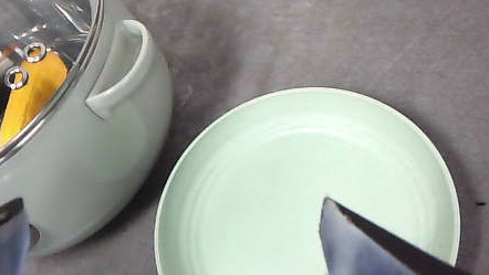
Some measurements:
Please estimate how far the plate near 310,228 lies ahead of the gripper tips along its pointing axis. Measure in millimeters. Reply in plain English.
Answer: To be level with the plate near 310,228, the gripper must still advance 174 mm.
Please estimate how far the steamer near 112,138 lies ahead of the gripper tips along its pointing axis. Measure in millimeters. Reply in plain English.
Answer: To be level with the steamer near 112,138, the gripper must still advance 214 mm.
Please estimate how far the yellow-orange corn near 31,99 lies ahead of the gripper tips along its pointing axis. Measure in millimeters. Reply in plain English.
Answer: To be level with the yellow-orange corn near 31,99, the gripper must still advance 282 mm.
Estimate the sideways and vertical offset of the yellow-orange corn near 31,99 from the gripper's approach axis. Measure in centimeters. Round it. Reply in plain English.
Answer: The in-plane displacement from the gripper axis to the yellow-orange corn near 31,99 amounts to 12 cm to the left and 7 cm down.
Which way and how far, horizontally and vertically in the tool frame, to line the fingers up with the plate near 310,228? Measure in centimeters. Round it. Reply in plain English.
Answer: Aligning the claw with the plate near 310,228 in the gripper's own frame takes 9 cm to the right and 12 cm down.
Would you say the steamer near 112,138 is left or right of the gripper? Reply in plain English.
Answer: In the photo, the steamer near 112,138 is found to the left of the gripper.
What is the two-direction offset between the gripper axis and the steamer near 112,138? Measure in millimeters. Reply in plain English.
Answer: The sideways and vertical offset from the gripper's axis to the steamer near 112,138 is 45 mm to the left and 74 mm down.
